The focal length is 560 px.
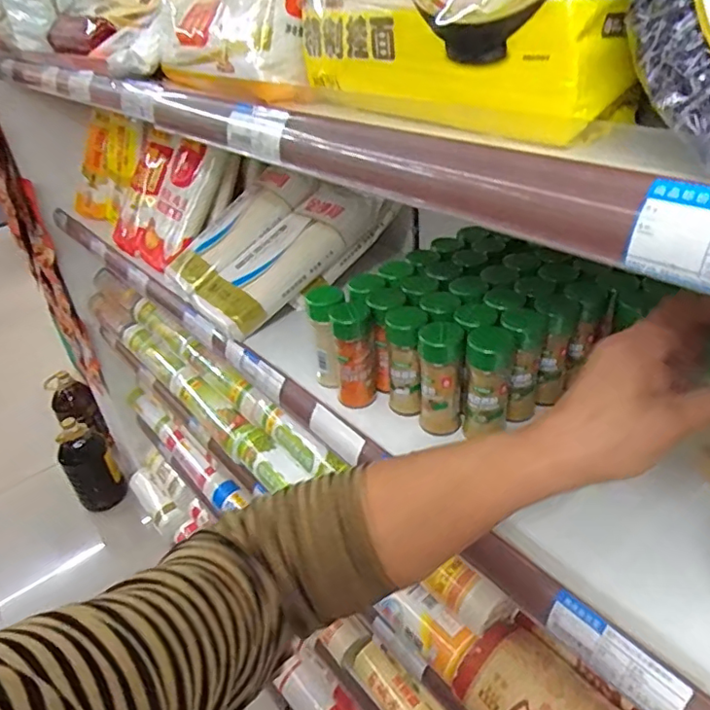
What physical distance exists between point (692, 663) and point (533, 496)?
0.16 m

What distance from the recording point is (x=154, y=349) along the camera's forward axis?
3.782ft

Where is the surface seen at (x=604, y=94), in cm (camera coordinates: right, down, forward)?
(12.2, -12.7, 27.6)

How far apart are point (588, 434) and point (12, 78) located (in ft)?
3.59

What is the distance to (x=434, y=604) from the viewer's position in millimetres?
657

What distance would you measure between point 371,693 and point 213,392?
0.55m

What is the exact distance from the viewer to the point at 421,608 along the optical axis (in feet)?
2.16

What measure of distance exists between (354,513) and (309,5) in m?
0.36

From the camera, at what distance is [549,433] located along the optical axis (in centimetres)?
32.2

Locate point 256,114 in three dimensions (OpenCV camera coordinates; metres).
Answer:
(-0.077, -0.188, 0.440)

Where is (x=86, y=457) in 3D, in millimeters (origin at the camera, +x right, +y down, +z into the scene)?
(-837, 319, 1757)

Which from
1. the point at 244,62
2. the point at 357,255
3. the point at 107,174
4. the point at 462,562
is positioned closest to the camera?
the point at 244,62

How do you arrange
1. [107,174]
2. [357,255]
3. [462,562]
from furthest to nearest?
[107,174] → [357,255] → [462,562]

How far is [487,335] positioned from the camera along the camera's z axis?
1.642 ft

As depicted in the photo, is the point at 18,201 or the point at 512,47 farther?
the point at 18,201

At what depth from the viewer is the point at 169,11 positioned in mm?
565

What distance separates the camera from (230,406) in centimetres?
97.2

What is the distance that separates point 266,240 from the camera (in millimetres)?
784

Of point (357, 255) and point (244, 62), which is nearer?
point (244, 62)

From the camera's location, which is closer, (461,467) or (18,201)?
(461,467)

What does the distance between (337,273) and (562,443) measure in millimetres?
515

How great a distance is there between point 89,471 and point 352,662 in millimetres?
1208

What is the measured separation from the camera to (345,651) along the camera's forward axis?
0.93 m
